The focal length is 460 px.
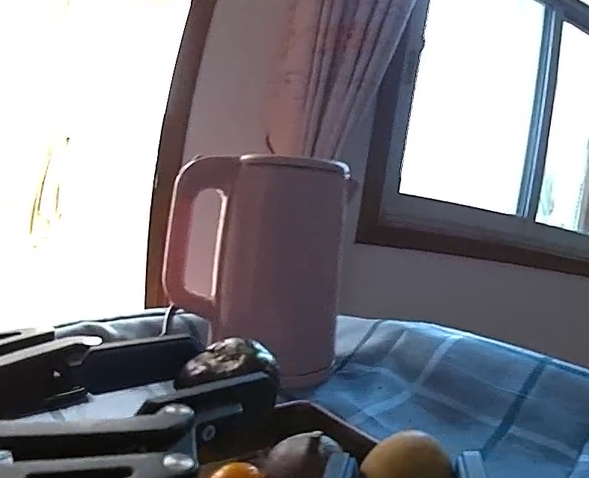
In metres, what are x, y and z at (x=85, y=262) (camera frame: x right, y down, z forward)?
(-0.589, 0.033, 1.197)

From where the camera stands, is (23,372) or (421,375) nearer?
(23,372)

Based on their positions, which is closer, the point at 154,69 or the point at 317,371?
the point at 317,371

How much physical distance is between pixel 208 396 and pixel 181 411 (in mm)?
16

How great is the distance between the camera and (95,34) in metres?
1.336

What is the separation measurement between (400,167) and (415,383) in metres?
0.929

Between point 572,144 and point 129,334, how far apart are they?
165.5 cm

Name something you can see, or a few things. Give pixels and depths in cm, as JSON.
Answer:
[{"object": "mangosteen", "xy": [228, 359], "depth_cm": 16.8}]

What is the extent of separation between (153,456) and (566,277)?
5.464 feet

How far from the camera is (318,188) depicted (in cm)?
44.3

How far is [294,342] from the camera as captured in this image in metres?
0.446

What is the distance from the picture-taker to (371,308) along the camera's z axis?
1.271 meters

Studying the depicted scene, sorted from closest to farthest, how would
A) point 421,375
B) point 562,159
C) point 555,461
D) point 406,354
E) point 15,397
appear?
point 15,397 → point 555,461 → point 421,375 → point 406,354 → point 562,159

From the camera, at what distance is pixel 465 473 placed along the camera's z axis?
3.64 inches

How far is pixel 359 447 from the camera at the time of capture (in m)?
0.260

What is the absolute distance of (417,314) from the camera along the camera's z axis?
1307 millimetres

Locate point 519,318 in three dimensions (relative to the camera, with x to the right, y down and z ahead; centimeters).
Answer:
(75.2, 25.0, 139.3)

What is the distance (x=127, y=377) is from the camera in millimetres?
164
